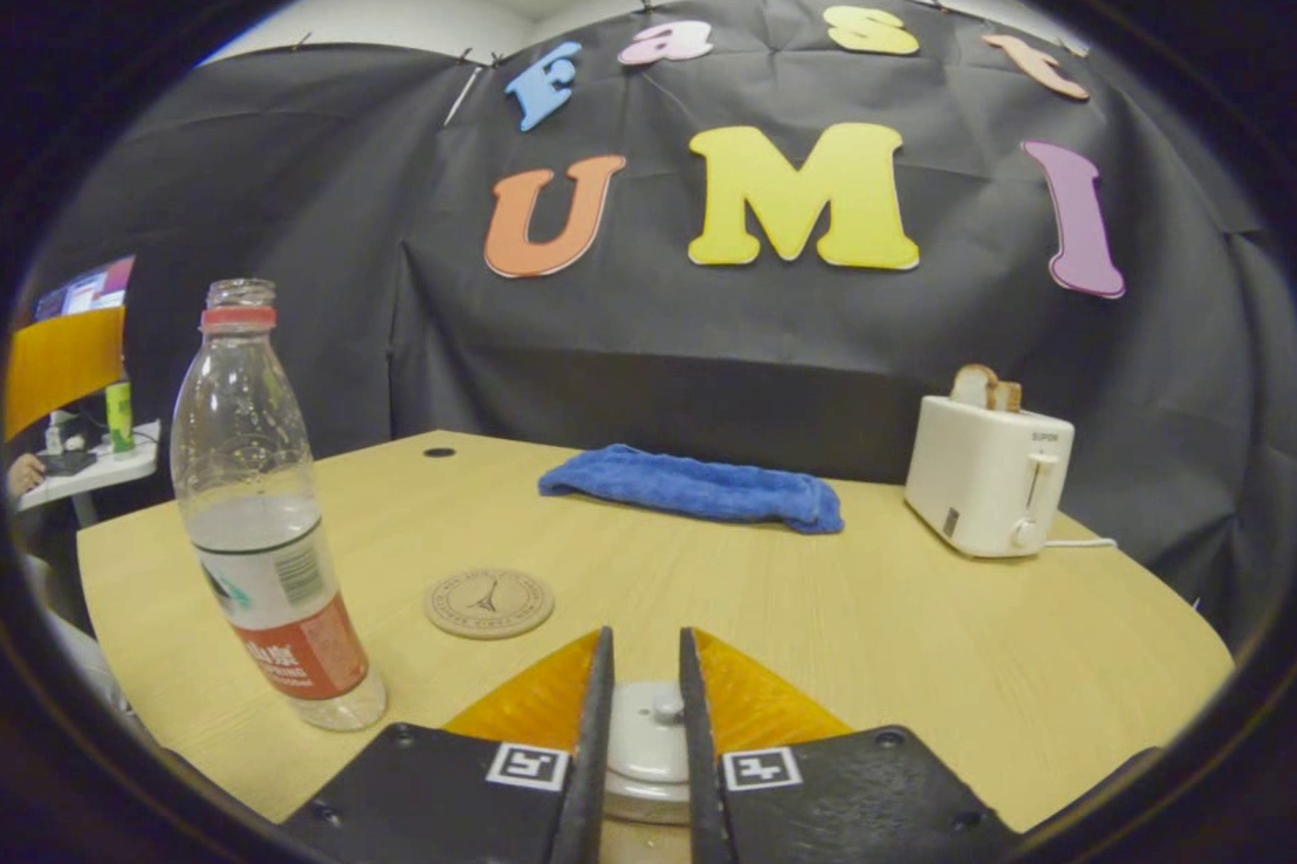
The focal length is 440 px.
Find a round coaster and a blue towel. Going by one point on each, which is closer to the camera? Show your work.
Round coaster: at (490, 605), depth ≈ 27.1 cm
Blue towel: at (721, 491), depth ≈ 51.4 cm
Depths: 27.1 < 51.4
Answer: round coaster
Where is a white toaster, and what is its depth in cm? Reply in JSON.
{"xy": [989, 447], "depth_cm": 33.0}
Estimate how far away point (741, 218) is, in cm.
60.6
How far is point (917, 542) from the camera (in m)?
0.404
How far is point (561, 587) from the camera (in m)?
0.314
